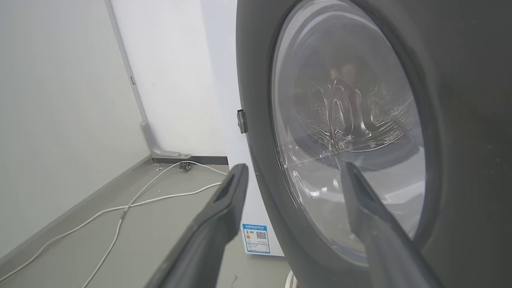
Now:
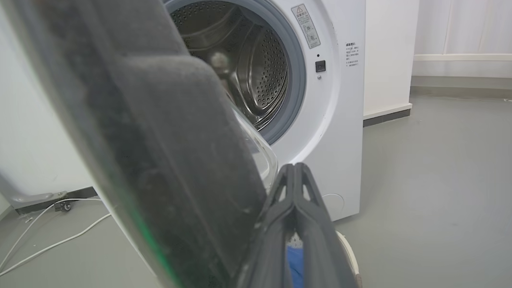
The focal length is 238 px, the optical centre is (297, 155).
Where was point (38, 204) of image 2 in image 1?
[168, 159]
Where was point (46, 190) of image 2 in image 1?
[177, 150]
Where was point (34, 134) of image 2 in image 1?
[183, 104]
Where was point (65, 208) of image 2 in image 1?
[186, 168]
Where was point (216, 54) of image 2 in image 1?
[348, 65]
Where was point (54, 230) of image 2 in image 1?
[175, 183]
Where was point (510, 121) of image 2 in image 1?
out of view
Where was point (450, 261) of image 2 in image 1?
out of view
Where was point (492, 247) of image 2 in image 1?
out of view
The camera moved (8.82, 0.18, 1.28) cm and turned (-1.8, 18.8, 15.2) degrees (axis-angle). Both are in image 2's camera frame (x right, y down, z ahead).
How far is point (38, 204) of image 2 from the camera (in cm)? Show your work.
In image 1: (168, 159)
Lens distortion: too large to triangulate
Estimated depth ≈ 97.6 cm
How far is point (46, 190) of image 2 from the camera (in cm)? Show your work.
In image 1: (177, 150)
Lens distortion: too large to triangulate
Estimated depth ≈ 98.5 cm
